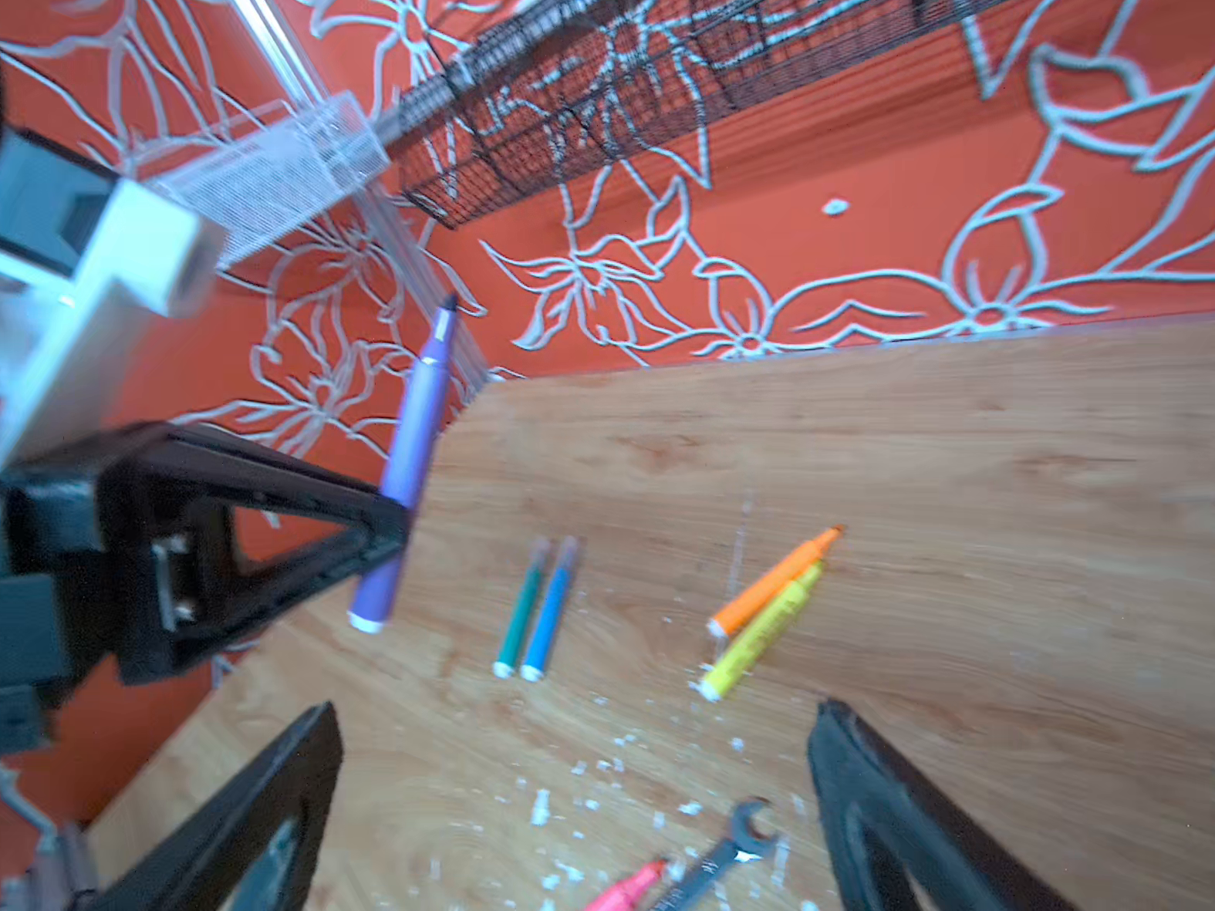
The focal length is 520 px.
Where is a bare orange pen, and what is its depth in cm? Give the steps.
Pixel: (744, 607)
Edges: (712, 635), (839, 525)
Size in pixels = sqrt((839 - 712)^2 + (635 - 525)^2) = 168 px
Actual size: about 12.5 cm
Depth = focal length * actual size / size in pixels = 520 * 12.5 / 168 = 38.7 cm
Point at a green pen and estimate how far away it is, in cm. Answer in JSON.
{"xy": [508, 658], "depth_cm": 43.8}
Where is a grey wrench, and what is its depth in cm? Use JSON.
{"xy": [744, 845], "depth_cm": 27.9}
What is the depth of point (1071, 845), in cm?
23.0
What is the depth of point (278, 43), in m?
0.693
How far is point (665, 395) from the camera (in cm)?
64.7
